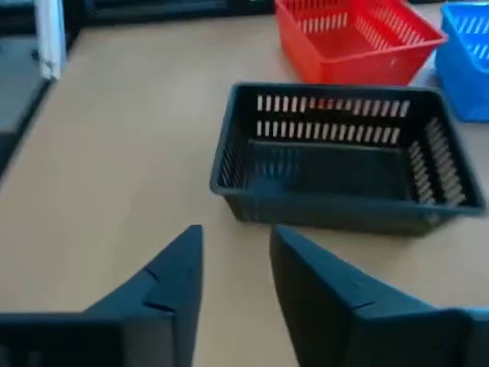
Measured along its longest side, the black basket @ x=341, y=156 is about 16.3 centimeters.
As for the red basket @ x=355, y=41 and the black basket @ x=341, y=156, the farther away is the red basket.
